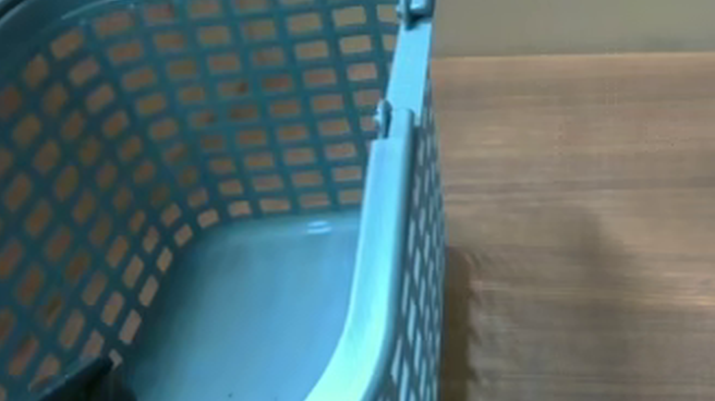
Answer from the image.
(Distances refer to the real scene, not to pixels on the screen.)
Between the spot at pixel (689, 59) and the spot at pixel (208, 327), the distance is 22.4 inches.
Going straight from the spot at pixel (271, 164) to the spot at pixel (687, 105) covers 16.4 inches.
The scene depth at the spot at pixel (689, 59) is 29.0 inches.
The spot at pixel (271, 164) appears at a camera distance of 24.1 inches.
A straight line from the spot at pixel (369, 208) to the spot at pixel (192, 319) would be 15.2 inches long.
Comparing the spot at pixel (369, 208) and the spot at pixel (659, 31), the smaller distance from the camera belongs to the spot at pixel (369, 208).
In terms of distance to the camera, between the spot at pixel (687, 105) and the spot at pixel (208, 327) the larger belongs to the spot at pixel (687, 105).
